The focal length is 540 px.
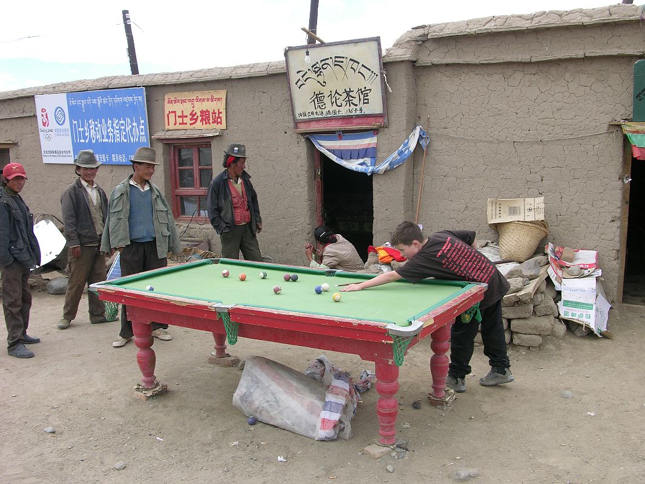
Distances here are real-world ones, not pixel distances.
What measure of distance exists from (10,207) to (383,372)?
4117 millimetres

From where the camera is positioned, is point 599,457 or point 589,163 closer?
point 599,457

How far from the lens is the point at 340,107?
689cm

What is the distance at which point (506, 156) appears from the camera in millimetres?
6188

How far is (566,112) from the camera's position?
586 cm

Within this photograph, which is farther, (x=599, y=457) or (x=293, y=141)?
(x=293, y=141)

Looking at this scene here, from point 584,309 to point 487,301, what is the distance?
6.46 ft

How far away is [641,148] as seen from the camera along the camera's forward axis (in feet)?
17.7

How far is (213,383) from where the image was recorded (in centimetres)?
464

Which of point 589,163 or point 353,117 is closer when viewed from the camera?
point 589,163

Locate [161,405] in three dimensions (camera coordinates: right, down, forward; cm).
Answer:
(-127, 129, 424)

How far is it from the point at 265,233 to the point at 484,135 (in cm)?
330

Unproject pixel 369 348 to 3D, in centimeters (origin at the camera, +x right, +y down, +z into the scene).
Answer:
(27, 62, 312)

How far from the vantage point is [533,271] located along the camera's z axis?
18.2 ft

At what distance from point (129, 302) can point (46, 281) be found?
5.33 meters

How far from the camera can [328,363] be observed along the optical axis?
4141 mm

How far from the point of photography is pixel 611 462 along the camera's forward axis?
3.26 metres

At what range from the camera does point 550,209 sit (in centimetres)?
604

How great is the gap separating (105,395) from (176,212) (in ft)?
15.5

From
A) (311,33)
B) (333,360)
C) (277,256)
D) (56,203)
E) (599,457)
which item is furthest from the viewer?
(56,203)

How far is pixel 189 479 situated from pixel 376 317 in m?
1.48

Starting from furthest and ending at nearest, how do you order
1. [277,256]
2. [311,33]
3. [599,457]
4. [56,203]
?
[56,203] > [277,256] > [311,33] > [599,457]

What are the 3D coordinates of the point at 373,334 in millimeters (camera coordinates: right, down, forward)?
(278, 507, 2955)
